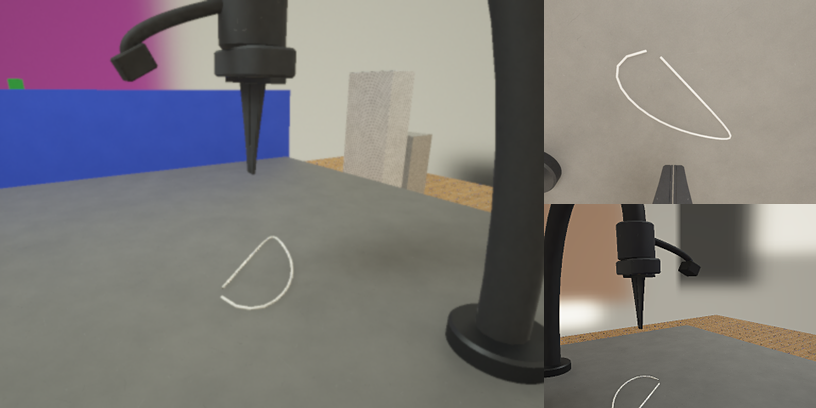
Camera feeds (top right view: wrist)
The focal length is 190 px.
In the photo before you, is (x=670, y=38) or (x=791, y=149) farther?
(x=791, y=149)

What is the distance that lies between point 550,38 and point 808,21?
308 millimetres

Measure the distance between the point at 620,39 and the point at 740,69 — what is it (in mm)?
158

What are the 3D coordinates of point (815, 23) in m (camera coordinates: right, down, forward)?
(0.163, -0.094, 0.232)

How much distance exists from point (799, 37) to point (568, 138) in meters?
0.356

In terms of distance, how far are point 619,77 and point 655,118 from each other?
78mm

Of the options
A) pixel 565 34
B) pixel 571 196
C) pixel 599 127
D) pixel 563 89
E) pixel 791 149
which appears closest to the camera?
pixel 565 34

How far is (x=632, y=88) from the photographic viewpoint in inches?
10.32

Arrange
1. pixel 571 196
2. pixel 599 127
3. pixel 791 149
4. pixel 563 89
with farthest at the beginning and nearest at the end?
pixel 571 196, pixel 791 149, pixel 599 127, pixel 563 89

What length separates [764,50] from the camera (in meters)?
0.244

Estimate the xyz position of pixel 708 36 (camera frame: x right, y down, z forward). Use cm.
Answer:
(3.5, -8.0, 23.3)

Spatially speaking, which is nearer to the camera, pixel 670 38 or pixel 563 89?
pixel 670 38

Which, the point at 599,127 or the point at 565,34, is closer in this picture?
the point at 565,34

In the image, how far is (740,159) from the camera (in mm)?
335

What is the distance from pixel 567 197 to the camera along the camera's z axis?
1.193 feet

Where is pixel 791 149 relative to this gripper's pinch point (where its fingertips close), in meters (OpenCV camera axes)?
(0.196, 0.032, 0.181)

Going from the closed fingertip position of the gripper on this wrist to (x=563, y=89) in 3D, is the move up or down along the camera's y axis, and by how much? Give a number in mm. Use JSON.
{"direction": "up", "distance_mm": 66}

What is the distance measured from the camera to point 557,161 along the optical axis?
1.047ft

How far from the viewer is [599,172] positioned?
1.099 feet

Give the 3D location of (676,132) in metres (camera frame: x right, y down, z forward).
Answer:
(-0.005, 0.047, 0.300)

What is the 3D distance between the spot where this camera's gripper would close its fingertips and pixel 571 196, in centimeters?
32.1

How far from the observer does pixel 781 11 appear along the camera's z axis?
8.80 inches

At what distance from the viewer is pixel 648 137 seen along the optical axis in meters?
0.303

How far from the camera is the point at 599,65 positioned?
0.245m

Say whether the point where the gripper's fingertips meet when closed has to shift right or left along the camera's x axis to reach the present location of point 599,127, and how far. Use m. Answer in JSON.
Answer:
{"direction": "left", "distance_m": 0.117}

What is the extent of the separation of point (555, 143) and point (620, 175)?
0.118 m

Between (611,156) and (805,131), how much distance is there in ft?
1.057
